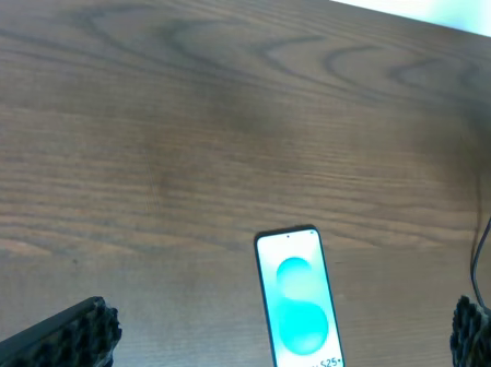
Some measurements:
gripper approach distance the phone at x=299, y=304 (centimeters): 21.7
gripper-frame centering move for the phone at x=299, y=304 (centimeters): 1.2 to the right, 19.6 down
